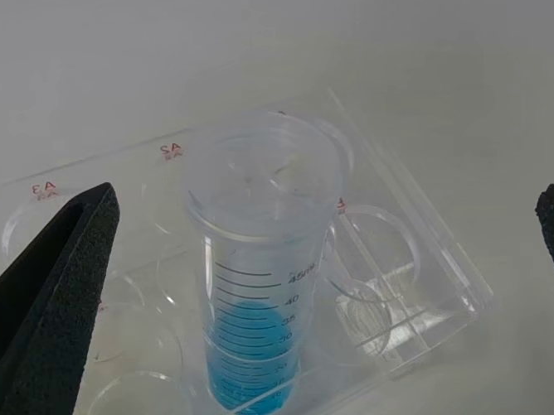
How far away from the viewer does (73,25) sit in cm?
27.6

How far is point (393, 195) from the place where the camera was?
25.9cm

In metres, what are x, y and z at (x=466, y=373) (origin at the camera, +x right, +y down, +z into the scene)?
(0.080, 0.070, 0.221)

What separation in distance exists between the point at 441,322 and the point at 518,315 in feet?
0.128

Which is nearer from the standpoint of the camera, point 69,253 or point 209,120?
point 69,253

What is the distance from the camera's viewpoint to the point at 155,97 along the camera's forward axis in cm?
26.4

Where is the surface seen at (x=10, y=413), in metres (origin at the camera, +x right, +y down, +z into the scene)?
(-0.034, 0.027, 0.069)

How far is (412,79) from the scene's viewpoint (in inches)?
11.91

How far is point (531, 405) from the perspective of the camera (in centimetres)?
21.8

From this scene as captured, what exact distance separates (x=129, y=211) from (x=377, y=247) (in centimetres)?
11.1

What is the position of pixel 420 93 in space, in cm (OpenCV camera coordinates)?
(8.0, -6.4, 29.8)

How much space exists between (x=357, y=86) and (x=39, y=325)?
0.794 ft

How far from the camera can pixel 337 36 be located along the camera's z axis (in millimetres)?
308

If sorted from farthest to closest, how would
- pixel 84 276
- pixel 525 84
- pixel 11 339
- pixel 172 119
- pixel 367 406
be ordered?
pixel 525 84 > pixel 172 119 > pixel 367 406 > pixel 84 276 > pixel 11 339

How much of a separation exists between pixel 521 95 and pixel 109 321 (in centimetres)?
25.9

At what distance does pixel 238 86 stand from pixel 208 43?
3.2 cm

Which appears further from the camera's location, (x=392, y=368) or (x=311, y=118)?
(x=311, y=118)

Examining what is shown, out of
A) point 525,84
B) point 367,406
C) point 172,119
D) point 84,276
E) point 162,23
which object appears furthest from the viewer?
point 525,84

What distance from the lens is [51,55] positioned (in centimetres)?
26.4

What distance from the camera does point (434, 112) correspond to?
29.3 centimetres

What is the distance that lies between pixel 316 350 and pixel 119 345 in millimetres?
77

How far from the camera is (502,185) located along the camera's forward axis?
27.5 cm

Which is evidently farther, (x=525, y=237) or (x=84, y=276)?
(x=525, y=237)
